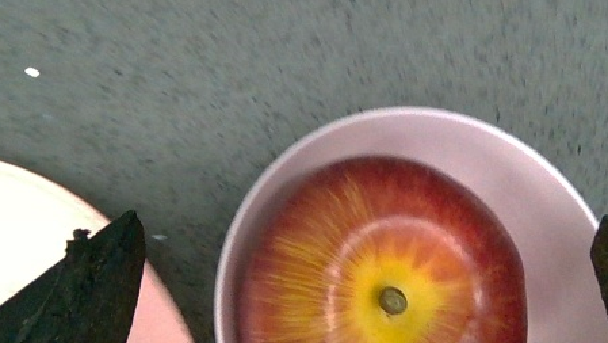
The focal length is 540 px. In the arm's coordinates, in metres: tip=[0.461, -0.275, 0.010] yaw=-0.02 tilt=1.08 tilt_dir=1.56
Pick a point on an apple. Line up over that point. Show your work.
Apple: at (383, 297)
Where the gripper would land: (355, 284)
Error right in the picture: about 0.007 m
Error up in the picture: about -0.003 m
Picture right, in the arm's axes = (cos(yaw), sin(yaw)) = (cos(-0.02), sin(-0.02)) = (1.000, -0.020)
Picture up, in the arm's axes = (-sin(yaw), cos(yaw)) = (0.020, 1.000)
Move = error right * picture right + error up * picture up = 0.007 * (1.000, -0.020) + (-0.003) * (0.020, 1.000) = (0.007, -0.003) m
New position = tip + move = (0.461, -0.275) + (0.007, -0.003) = (0.468, -0.278) m
Distance to move = sqrt(0.007^2 + (-0.003)^2) = 0.008 m
Lined up already (within 0.02 m)? 0.008 < 0.02, so yes
